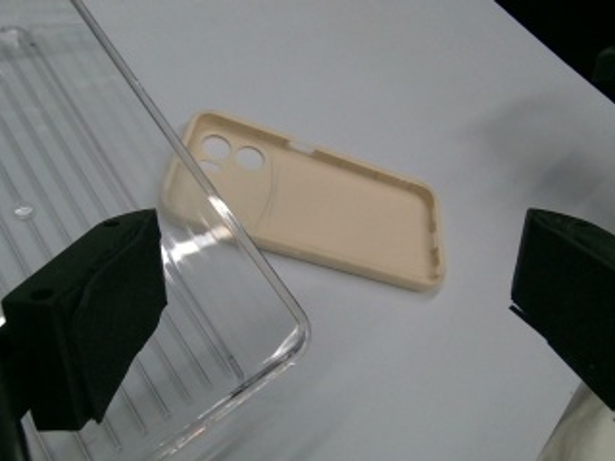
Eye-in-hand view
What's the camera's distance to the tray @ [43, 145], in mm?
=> 213
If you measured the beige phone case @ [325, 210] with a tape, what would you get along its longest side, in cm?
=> 15.9
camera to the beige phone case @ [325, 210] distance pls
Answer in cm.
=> 25.9
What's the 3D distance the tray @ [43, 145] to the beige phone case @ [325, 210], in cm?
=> 15.7
